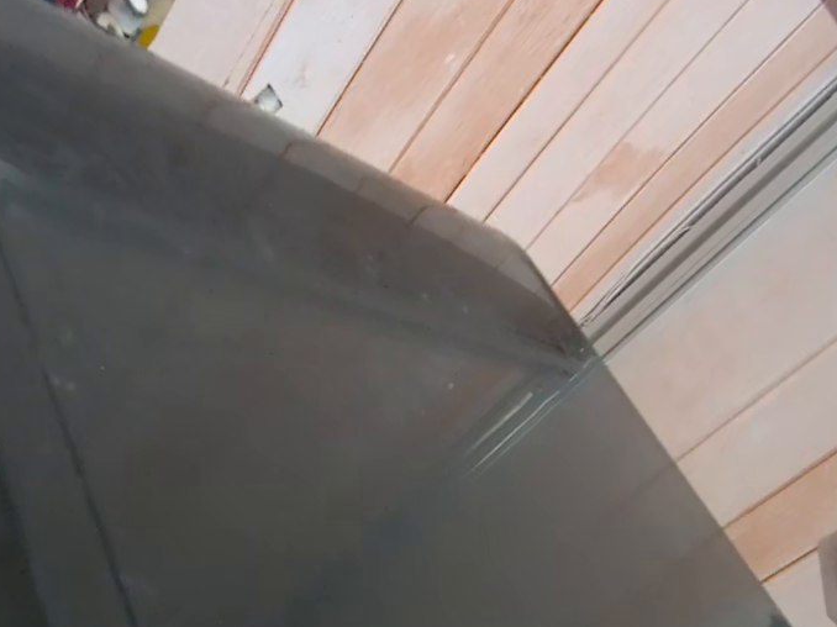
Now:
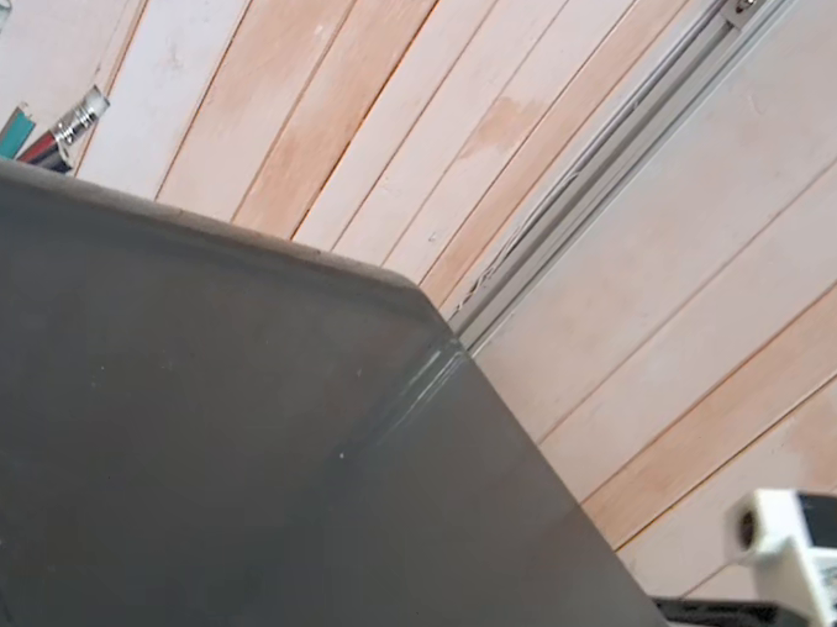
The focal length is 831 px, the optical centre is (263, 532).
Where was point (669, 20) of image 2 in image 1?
[805, 76]
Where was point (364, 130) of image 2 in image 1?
[481, 164]
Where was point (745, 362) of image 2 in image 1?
out of view
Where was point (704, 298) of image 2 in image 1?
[817, 364]
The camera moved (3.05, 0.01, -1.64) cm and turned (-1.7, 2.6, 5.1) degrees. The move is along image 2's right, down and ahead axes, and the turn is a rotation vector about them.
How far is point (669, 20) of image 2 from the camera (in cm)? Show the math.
In image 1: (805, 76)
Lens distortion: small, but non-square pixels can throw off triangulation
Estimated depth ≈ 66.8 cm
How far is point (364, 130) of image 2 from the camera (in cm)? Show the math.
In image 1: (481, 164)
Lens distortion: small, but non-square pixels can throw off triangulation
Estimated depth ≈ 60.2 cm
